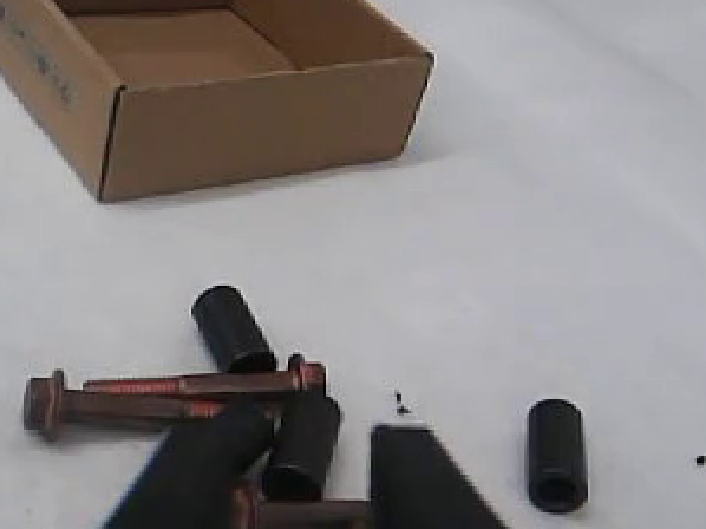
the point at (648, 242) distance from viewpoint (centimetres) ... 50.7
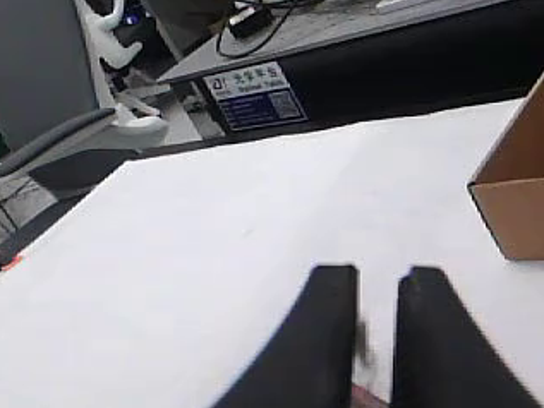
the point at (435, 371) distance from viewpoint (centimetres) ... 9.9
